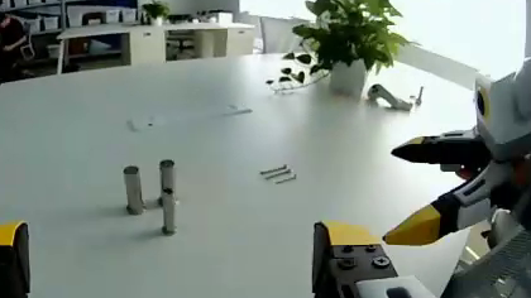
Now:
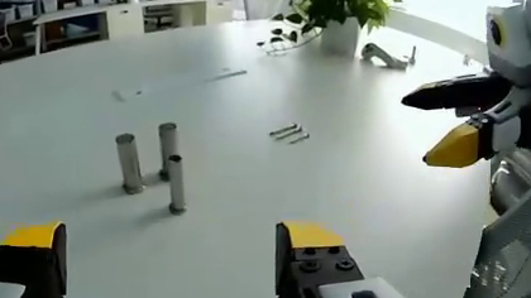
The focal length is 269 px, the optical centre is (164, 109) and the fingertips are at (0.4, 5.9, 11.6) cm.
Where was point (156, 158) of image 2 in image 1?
[156, 188]
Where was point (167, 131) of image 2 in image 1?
[166, 168]
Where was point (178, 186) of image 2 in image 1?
[170, 213]
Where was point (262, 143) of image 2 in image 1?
[254, 180]
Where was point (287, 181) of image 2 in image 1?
[270, 216]
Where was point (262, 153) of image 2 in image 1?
[254, 189]
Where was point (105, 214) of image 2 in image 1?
[107, 230]
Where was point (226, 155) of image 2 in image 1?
[219, 189]
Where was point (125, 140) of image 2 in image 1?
[131, 171]
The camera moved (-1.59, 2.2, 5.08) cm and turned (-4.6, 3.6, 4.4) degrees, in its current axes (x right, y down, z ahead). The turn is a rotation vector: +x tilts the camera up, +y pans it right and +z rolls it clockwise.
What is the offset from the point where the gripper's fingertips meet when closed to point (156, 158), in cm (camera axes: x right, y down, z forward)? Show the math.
In image 1: (156, 188)
Lens distortion: too large to triangulate
Depth by eye ≈ 33.1 cm
Right of the camera = (x - centre x) × depth / focal length = (156 - 164) × 33.1 / 269 = -1.0 cm
Down from the camera = (y - centre y) × depth / focal length = (158 - 109) × 33.1 / 269 = 6.0 cm
From the fingertips = (right, down, depth) - fingertips = (-1.0, 6.0, 33.1) - (0.4, 5.9, 11.6) = (-1.4, 0.1, 21.5) cm
Between the fingers? no
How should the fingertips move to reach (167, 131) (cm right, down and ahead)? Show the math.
In image 1: (166, 168)
Lens distortion: small
With the camera's turn undone = (166, 168) rotated by (4.6, -3.6, -4.4) degrees = (153, 146)
Shift in y = 146 - 131 = 15 px
Pixels from centre = 146 - 109 = 37 px
Depth = (focal length × move down - pixels from centre × move ahead) / shift = (269 × 2.2 - 37 × 5.08) / 15 = (591.8 - 187.96) / 15 = 403.84 / 15 = 26.9 cm
Right of the camera = (x - centre x) × depth / focal length = (167 - 164) × 26.9 / 269 = 0.3 cm
Down from the camera = (y - centre y) × depth / focal length = (131 - 109) × 26.9 / 269 = 2.2 cm
From the fingertips = (right, down, depth) - fingertips = (0.3, 2.2, 26.9) - (0.4, 5.9, 11.6) = (-0.1, -3.7, 15.3) cm
Between the fingers? no
